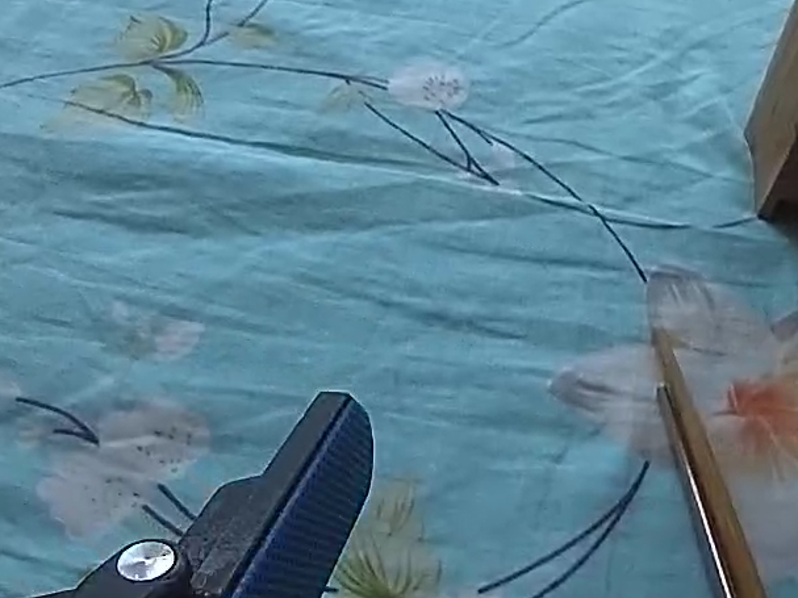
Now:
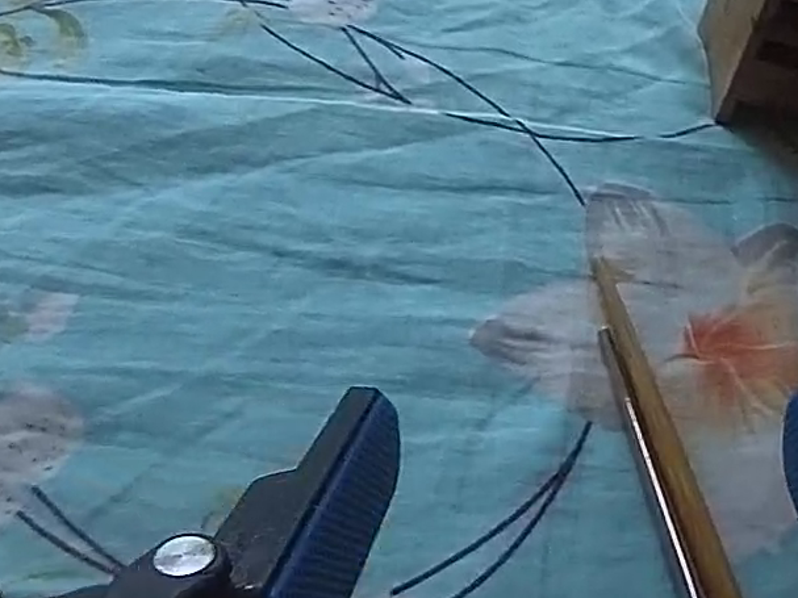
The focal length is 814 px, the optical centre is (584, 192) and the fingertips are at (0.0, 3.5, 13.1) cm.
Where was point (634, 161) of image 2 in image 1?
[688, 246]
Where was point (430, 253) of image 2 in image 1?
[515, 312]
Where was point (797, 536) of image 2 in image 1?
out of view
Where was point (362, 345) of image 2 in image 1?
[457, 385]
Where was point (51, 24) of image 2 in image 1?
[169, 81]
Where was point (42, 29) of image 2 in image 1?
[160, 85]
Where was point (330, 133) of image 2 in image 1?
[428, 204]
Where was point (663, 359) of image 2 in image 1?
[710, 414]
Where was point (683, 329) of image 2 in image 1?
[727, 391]
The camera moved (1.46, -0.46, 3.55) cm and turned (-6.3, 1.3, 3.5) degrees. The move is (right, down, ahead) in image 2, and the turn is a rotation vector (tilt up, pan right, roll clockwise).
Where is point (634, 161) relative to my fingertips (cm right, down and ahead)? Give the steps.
In image 1: (688, 246)
Lens distortion: small
With the camera's turn undone = (688, 246) rotated by (6.3, -1.3, -3.5) degrees = (670, 151)
Parallax in x = 670 - 634 = 36 px
Pixels from centre = 670 - 584 = 86 px
Depth = (focal length · move right - pixels from centre · move ahead) / parallax = (814 · 1.46 - 86 · 3.55) / 36 = (1188.44 - 305.3) / 36 = 883.14 / 36 = 24.5 cm
Right of the camera = (x - centre x) · depth / focal length = (634 - 584) · 24.5 / 814 = 1.5 cm
Down from the camera = (y - centre y) · depth / focal length = (161 - 192) · 24.5 / 814 = -0.9 cm
Offset = (right, down, depth) - fingertips = (1.5, -0.9, 24.5) - (0.0, 3.5, 13.1) = (1.5, -4.4, 11.4) cm
Between the fingers? no
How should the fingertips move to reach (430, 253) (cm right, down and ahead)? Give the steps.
In image 1: (515, 312)
Lens distortion: small
With the camera's turn undone = (515, 312) rotated by (6.3, -1.3, -3.5) degrees = (502, 226)
Parallax in x = 502 - 430 = 72 px
Pixels from centre = 502 - 584 = -82 px
Depth = (focal length · move right - pixels from centre · move ahead) / parallax = (814 · 1.46 - (-82) · 3.55) / 72 = (1188.44 - (-291.1)) / 72 = 1479.54 / 72 = 20.5 cm
Right of the camera = (x - centre x) · depth / focal length = (430 - 584) · 20.5 / 814 = -3.9 cm
Down from the camera = (y - centre y) · depth / focal length = (253 - 192) · 20.5 / 814 = 1.5 cm
Offset = (right, down, depth) - fingertips = (-3.9, 1.5, 20.5) - (0.0, 3.5, 13.1) = (-3.9, -2.0, 7.4) cm
Between the fingers? no
